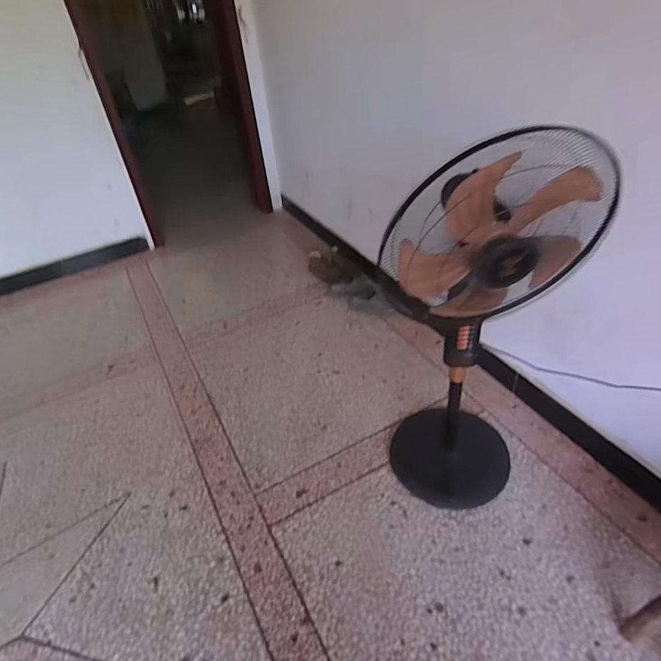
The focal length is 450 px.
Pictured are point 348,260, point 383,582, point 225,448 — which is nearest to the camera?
point 383,582

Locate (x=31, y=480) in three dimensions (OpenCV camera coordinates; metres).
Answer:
(-1.145, 0.571, 1.722)

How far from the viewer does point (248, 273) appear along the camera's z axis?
2900 millimetres

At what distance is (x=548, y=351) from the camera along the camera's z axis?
64.83 inches

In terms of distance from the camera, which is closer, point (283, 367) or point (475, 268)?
point (475, 268)

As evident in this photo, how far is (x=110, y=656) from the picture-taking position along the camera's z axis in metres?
1.25

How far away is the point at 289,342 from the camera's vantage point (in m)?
2.26

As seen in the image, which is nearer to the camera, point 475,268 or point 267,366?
point 475,268

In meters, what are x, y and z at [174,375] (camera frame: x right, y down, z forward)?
(-0.738, 0.212, 2.134)

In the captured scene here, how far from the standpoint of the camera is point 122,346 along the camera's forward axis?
2.32m

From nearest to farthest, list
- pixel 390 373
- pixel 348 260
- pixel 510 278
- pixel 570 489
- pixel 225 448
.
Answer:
pixel 510 278, pixel 570 489, pixel 225 448, pixel 390 373, pixel 348 260

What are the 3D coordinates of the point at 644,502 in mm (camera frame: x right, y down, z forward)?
(982, 537, 1448)

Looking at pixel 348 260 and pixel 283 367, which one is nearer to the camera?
pixel 283 367

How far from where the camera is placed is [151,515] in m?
1.58

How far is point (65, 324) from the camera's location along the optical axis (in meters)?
2.47

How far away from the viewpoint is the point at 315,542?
1.48 meters

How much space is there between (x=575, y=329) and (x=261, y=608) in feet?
4.31

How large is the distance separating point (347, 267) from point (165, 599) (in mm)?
1846

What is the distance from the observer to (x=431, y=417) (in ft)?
5.76

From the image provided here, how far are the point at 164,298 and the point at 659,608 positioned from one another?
252.3 centimetres

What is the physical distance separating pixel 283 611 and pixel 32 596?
792 millimetres

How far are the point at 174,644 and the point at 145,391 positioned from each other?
106.0 centimetres

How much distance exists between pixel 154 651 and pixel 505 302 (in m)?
1.32
